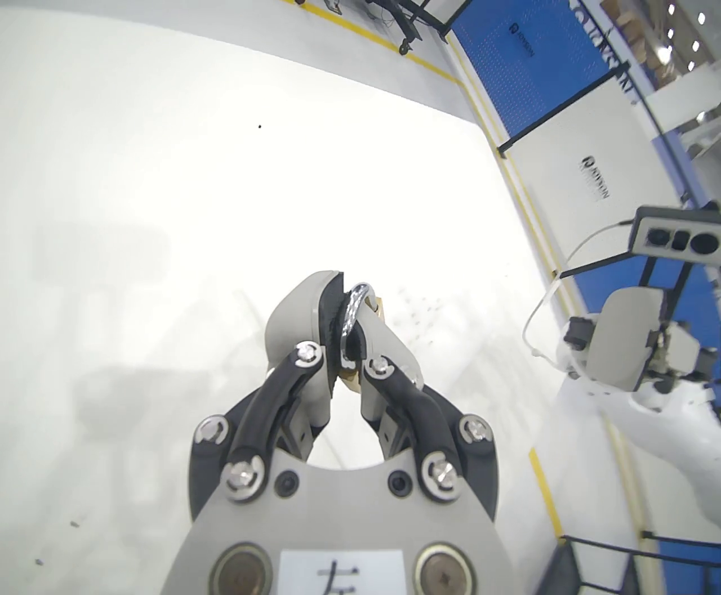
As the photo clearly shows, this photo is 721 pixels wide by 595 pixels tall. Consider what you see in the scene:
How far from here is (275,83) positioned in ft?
0.870

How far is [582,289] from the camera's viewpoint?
7.867ft

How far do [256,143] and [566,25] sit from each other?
125.62 inches

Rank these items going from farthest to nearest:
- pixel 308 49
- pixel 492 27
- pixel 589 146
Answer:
pixel 492 27
pixel 589 146
pixel 308 49

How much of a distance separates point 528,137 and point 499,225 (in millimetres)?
2622

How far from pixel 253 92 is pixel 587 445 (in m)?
3.193

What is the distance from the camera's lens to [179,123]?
201 millimetres

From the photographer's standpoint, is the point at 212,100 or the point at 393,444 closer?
the point at 393,444

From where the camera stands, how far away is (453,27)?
2.531m

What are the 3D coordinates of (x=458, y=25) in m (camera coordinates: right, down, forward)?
(1.084, -2.728, 2.486)

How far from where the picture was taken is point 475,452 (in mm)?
68

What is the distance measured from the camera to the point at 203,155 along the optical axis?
0.207 m

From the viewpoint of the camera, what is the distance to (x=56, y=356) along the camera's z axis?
13.5cm

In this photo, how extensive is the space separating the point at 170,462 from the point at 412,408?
163 mm

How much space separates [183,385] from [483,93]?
345.4 centimetres

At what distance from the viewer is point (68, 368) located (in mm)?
137

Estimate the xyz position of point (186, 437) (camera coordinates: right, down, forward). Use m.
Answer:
(-0.102, 0.087, 0.163)

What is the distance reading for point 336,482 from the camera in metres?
0.062

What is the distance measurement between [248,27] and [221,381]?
5.692 ft

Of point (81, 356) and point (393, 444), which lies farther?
point (81, 356)

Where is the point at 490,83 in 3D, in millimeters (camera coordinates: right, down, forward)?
(1349, -2066, 2464)

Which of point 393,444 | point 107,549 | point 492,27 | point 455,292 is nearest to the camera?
point 393,444

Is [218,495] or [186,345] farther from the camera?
[186,345]
